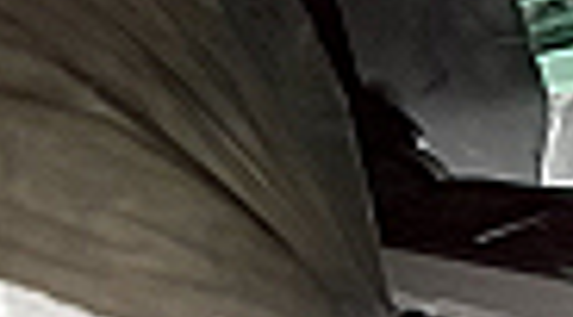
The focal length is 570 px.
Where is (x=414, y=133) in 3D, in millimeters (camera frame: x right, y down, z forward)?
(106, -21, 491)

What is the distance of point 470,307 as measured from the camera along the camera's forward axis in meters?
0.258

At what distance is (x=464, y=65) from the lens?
572 millimetres

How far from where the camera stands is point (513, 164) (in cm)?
58.6

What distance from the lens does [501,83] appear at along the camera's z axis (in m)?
0.592

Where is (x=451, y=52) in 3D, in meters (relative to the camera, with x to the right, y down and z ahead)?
(0.157, -0.102, 0.567)

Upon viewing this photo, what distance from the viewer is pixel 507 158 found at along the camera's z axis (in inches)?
22.96

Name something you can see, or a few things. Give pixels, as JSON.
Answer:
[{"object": "bag", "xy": [96, 127]}]

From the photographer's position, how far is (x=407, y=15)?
548mm

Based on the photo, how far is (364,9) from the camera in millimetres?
526

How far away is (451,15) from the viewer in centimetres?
57.4
